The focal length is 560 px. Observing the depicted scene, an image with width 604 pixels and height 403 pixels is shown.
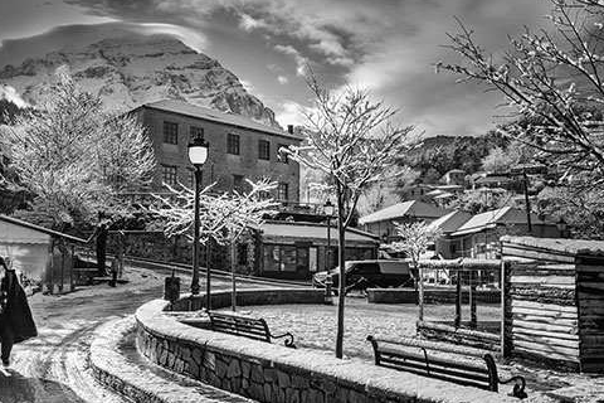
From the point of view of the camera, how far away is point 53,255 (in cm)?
2384

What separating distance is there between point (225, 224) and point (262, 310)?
3.23 m

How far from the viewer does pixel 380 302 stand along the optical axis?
25.9 meters

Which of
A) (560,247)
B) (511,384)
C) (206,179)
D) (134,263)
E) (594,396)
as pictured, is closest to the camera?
(594,396)

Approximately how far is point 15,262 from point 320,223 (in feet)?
95.6

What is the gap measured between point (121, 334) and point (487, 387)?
8.99m

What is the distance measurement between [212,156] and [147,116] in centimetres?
730

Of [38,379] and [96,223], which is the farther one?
[96,223]

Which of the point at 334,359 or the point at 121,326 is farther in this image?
the point at 121,326

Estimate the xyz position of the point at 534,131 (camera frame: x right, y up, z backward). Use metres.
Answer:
(2.34, 0.70, -5.78)

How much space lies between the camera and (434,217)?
75.9 m

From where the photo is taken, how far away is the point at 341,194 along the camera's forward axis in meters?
9.12

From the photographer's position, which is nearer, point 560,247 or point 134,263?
point 560,247

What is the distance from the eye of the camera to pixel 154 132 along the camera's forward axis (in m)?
49.0

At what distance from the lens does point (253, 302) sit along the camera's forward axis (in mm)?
21368

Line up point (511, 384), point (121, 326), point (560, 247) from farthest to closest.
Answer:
point (121, 326) > point (560, 247) > point (511, 384)

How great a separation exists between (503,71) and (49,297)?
21415 mm

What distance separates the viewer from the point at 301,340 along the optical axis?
40.5 ft

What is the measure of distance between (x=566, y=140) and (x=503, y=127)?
1058 mm

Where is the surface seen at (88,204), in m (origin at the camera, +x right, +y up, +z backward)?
(-12.33, -0.18, -31.97)

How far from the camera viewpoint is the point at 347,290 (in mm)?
30657

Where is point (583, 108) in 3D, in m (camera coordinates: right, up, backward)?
(3.48, 1.14, -7.14)

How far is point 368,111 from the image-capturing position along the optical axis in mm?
9215
